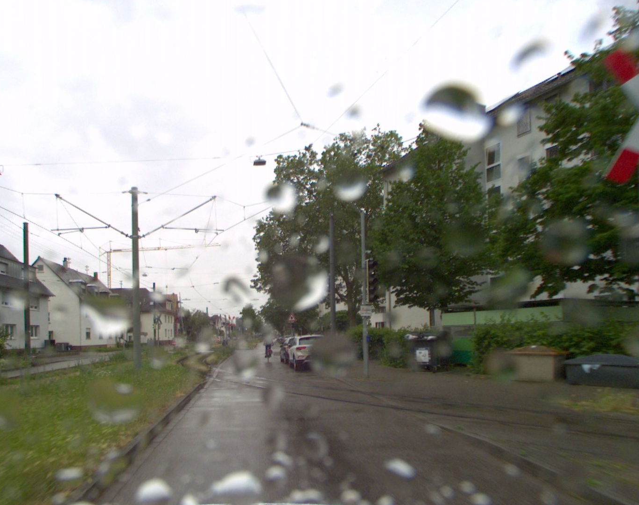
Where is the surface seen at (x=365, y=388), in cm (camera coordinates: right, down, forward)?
(122, 368, 1239)

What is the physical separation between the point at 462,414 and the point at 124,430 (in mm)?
5899

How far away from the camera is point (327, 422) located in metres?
7.59

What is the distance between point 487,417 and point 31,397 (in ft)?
28.3

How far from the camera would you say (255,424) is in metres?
7.23

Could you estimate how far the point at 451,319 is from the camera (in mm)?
18819

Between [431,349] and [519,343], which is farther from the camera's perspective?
[431,349]

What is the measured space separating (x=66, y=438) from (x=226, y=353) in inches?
1088

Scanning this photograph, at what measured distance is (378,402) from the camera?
384 inches

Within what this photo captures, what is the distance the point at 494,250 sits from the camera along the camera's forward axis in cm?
1878

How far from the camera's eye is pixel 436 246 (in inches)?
853

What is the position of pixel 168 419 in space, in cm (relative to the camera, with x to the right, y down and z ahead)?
(-269, 291, 741)

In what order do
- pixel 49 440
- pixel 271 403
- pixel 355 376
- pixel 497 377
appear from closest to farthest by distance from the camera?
1. pixel 49 440
2. pixel 271 403
3. pixel 497 377
4. pixel 355 376

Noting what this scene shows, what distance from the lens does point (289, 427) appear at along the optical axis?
716 cm

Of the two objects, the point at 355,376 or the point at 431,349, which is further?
the point at 431,349

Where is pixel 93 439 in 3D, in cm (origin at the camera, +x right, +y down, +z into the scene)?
(-261, 211, 464)

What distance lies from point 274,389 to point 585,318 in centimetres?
1034

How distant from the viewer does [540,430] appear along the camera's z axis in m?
6.92

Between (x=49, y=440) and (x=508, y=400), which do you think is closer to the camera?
(x=49, y=440)

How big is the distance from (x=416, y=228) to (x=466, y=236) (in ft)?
7.24

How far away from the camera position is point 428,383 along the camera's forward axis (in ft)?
41.5

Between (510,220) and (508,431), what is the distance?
9.75 meters

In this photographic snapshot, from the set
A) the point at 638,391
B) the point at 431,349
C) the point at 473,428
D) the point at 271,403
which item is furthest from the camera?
the point at 431,349
